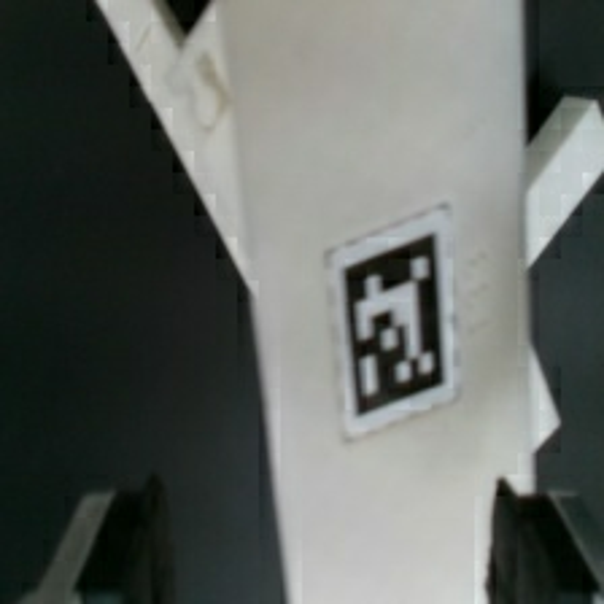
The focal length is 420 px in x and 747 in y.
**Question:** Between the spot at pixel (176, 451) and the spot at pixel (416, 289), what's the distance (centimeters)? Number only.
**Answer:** 23.3

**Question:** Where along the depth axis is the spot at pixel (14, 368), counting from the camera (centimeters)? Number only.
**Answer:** 28.1

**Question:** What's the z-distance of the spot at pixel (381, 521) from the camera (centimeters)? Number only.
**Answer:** 10.2

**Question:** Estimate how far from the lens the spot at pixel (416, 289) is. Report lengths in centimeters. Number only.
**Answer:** 9.3

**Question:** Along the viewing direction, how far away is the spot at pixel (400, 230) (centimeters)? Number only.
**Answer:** 9.1

